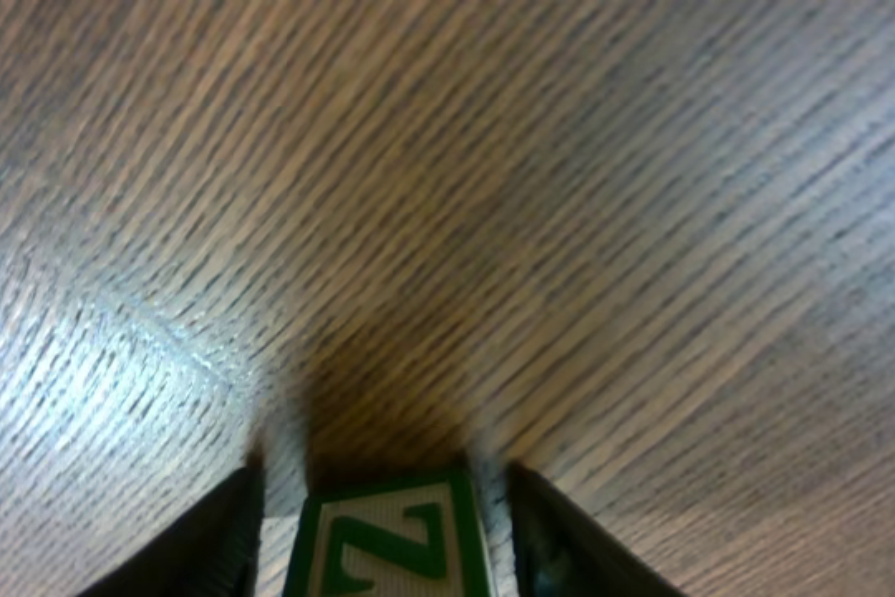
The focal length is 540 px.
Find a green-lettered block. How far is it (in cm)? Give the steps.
Location: (390, 544)
Opposite edges: (299, 533), (481, 533)
Span in the image = 481 - 299 = 182 px
Real span ≈ 2.9 cm
Distance from the camera = focal length × real span / span in the image = 540 × 2.9 / 182 = 8.6 cm
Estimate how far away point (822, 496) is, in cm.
9.6
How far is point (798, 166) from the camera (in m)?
0.07
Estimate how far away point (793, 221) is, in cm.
7.8
